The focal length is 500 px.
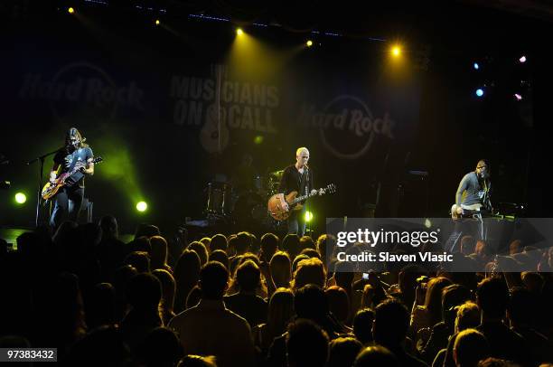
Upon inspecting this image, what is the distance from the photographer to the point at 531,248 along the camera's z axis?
1048 centimetres

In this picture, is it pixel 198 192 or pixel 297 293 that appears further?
pixel 198 192

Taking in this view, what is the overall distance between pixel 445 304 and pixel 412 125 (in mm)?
12256

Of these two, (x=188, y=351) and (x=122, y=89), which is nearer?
(x=188, y=351)

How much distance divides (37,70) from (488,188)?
37.5 ft

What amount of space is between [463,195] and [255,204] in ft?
17.0

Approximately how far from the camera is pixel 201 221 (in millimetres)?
12609

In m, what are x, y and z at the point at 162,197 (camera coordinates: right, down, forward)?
(-3.12, 0.38, 13.60)

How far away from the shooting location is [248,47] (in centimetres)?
1390

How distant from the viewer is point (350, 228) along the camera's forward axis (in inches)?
548

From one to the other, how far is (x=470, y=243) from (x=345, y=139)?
693cm

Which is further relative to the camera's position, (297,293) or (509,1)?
(509,1)

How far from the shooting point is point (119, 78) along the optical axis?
13.1 metres

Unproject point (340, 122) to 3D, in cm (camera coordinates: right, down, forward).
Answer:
(189, -181, 1482)

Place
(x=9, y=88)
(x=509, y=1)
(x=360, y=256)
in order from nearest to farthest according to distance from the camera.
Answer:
(x=360, y=256), (x=509, y=1), (x=9, y=88)

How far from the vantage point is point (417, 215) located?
591 inches

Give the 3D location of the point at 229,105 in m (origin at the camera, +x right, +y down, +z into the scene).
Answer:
(-1.33, -2.19, 14.00)

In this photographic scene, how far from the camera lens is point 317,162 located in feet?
48.1

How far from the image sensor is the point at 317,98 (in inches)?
572

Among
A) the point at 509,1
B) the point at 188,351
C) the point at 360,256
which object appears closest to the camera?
the point at 188,351

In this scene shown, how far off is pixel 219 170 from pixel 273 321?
10831mm

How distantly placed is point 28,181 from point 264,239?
898 centimetres

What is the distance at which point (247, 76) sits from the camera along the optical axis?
1405 cm
